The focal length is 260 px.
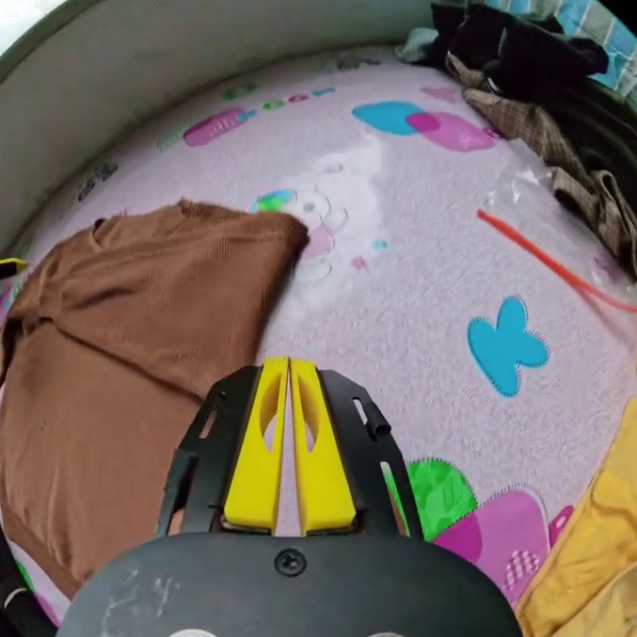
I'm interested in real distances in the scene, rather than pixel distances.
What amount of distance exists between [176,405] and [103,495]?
6.31 inches

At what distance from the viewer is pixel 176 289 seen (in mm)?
276

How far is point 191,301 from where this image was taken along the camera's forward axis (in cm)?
26.7

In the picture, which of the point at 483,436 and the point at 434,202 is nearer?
the point at 483,436

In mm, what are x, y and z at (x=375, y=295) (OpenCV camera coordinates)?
(56, -23, 257)

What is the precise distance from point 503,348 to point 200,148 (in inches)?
21.90

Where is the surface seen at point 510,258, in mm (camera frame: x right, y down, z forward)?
(222, -76, 262)

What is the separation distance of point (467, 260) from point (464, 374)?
124 millimetres

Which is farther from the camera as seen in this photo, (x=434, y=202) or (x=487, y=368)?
(x=434, y=202)

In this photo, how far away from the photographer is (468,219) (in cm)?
28.5

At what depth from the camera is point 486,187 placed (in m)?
0.307

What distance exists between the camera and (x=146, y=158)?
1.460 ft

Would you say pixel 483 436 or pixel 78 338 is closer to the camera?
pixel 483 436

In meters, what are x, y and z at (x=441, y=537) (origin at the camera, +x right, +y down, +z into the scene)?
(0.115, 0.185, 0.166)

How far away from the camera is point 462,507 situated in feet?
0.574

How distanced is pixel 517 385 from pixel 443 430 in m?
0.090

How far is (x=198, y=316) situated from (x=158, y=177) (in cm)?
34.0

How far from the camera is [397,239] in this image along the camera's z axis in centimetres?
28.0

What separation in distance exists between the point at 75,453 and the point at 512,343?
52.2cm

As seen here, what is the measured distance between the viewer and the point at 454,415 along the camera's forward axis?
20.7 centimetres

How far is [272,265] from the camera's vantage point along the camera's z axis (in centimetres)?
26.9
